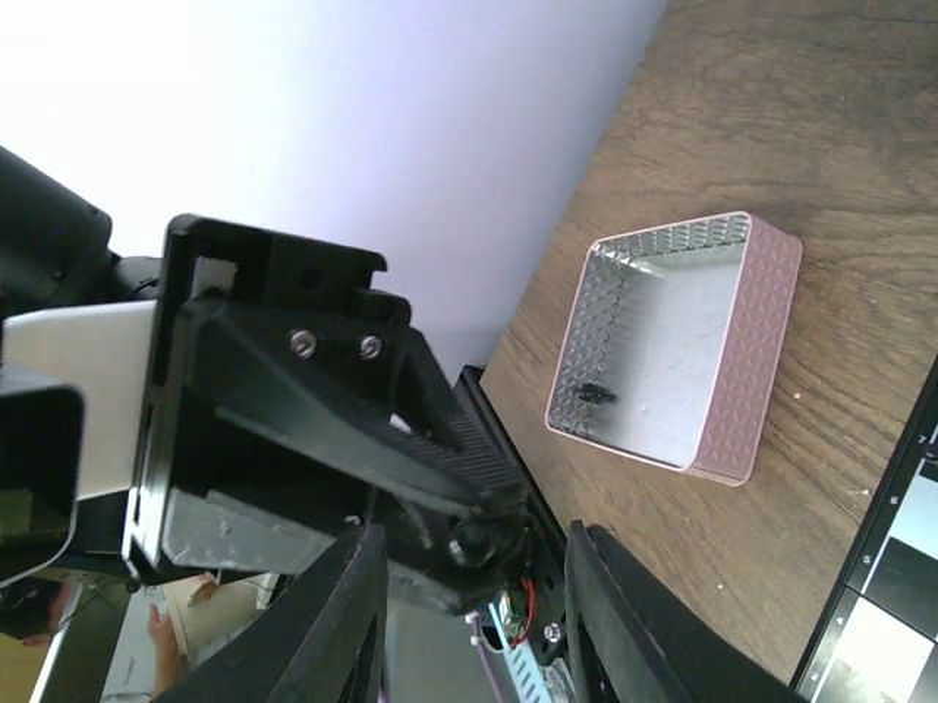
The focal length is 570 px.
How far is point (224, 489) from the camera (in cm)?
13.6
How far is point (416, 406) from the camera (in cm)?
14.8
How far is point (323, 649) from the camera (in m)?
0.062
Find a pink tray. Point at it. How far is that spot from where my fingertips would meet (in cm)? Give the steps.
Where the fingertips would meet: pixel (475, 557), depth ≈ 9.5 cm
Pink tray: pixel (679, 318), depth ≈ 45.5 cm
Forward = object depth − fingertip depth = 45.5 − 9.5 = 36.0 cm
Right of the fingertips ≈ 16.9 cm
Down from the fingertips ≈ -6.1 cm
Distance = √(forward² + right² + down²) = √(36.0² + 16.9² + (-6.1)²) = 40.2 cm
